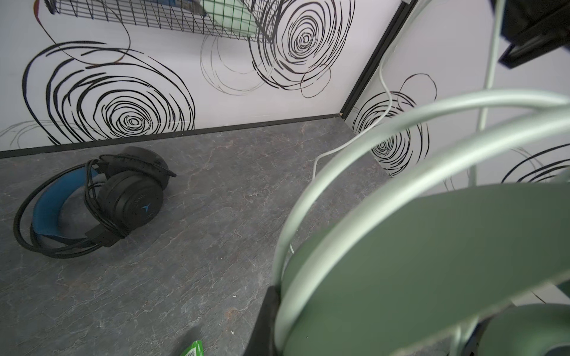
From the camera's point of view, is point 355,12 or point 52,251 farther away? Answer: point 355,12
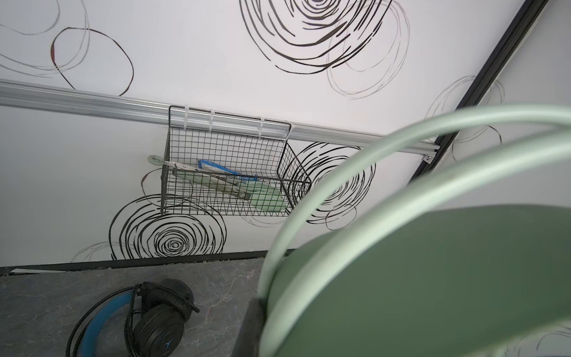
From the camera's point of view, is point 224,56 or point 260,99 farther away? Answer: point 260,99
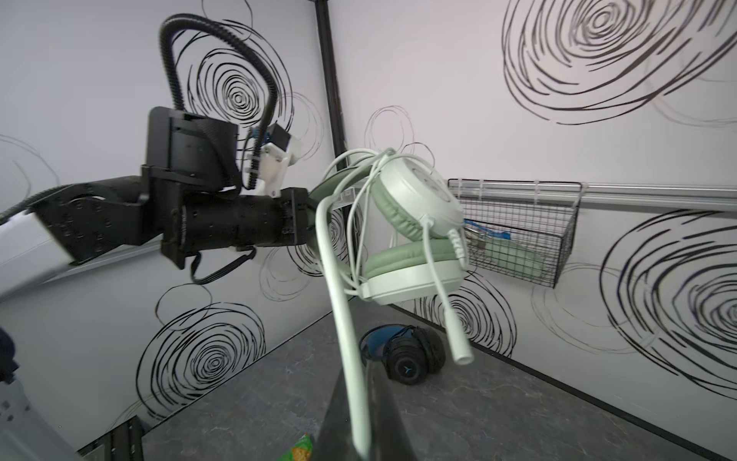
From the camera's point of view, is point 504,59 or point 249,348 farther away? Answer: point 249,348
